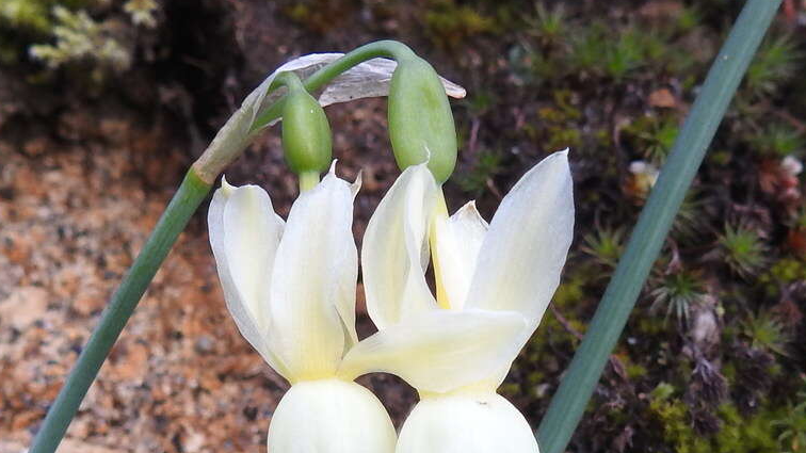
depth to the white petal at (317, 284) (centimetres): 11.1
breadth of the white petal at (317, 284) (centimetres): 0.7
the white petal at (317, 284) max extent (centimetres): 1.8
